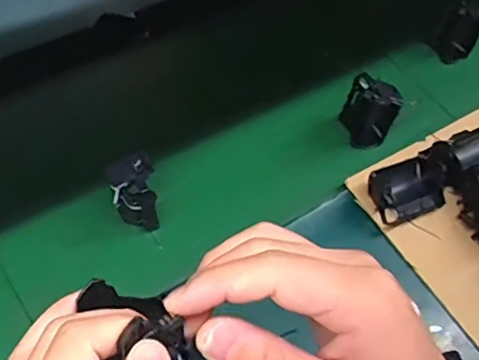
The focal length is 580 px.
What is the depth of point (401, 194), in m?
0.553
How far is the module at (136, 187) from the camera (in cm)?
54.5
